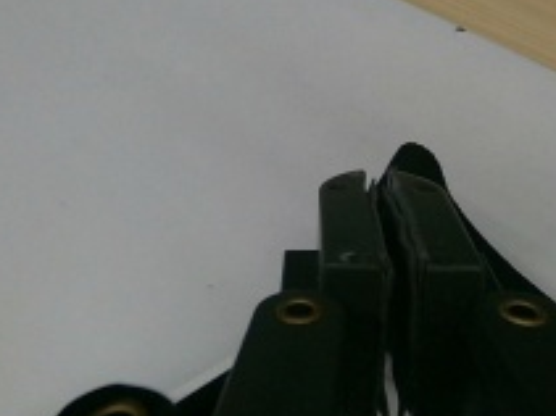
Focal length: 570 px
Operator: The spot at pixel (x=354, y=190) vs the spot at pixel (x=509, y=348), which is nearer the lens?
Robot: the spot at pixel (x=509, y=348)
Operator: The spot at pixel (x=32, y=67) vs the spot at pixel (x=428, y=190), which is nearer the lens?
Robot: the spot at pixel (x=428, y=190)
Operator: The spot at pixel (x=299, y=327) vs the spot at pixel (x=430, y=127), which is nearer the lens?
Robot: the spot at pixel (x=299, y=327)
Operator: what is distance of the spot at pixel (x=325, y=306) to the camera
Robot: 73 millimeters
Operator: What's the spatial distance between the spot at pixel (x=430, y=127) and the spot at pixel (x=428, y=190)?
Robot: 89 millimeters
